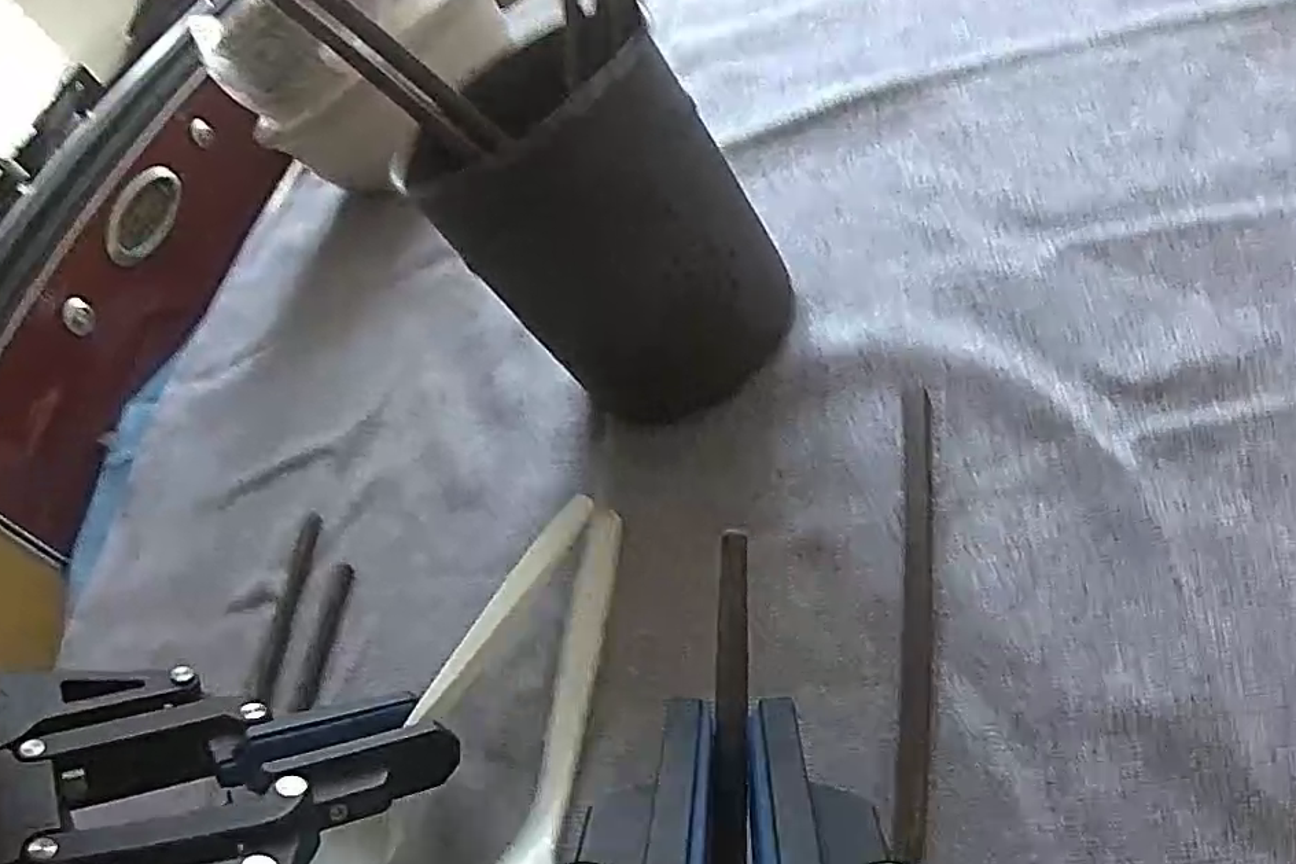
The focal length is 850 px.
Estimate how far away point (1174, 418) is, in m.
0.180
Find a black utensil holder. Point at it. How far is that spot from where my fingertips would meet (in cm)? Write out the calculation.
Where the fingertips would meet: at (726, 733), depth ≈ 12.9 cm
Black utensil holder: at (617, 235), depth ≈ 20.0 cm
Forward = object depth - fingertip depth = 20.0 - 12.9 = 7.1 cm
Right of the fingertips ≈ -2.6 cm
Down from the fingertips ≈ -10.2 cm
Distance = √(forward² + right² + down²) = √(7.1² + (-2.6)² + (-10.2)²) = 12.7 cm
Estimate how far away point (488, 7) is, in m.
0.439
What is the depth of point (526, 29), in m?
0.537
